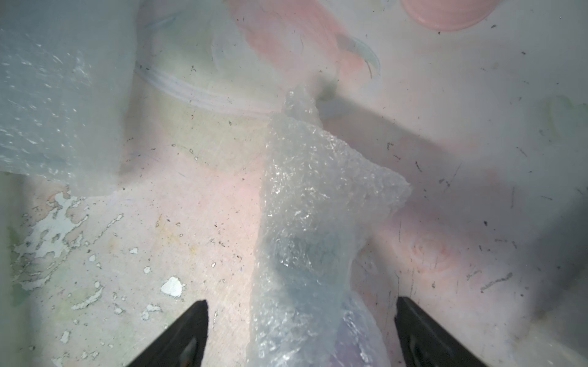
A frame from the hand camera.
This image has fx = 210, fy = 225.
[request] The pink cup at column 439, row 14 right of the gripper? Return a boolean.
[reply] true
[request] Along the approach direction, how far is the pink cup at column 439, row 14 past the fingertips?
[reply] roughly 18.0 cm
